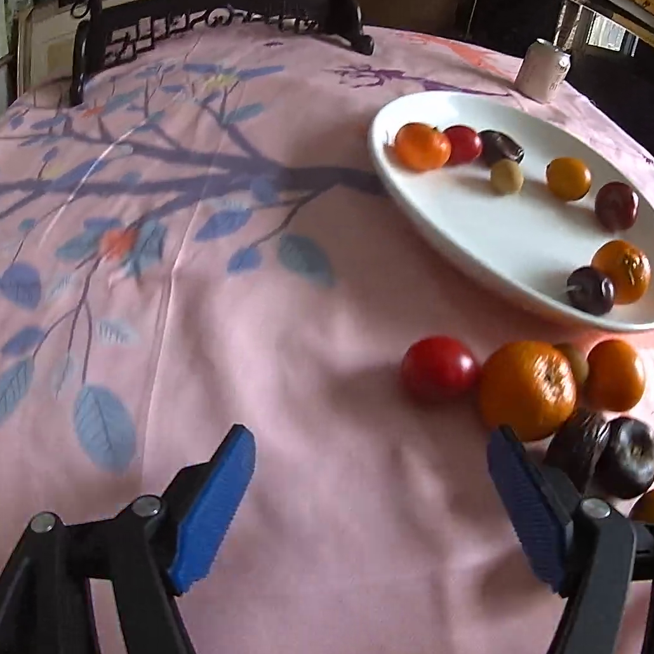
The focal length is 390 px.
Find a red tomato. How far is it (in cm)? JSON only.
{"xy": [438, 366], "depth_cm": 15.3}
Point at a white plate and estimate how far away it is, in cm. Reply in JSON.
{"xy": [522, 243], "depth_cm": 23.8}
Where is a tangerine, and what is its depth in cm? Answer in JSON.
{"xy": [526, 383], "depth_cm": 14.5}
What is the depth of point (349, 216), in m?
0.225
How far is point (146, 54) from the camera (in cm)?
35.1
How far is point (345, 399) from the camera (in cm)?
16.2
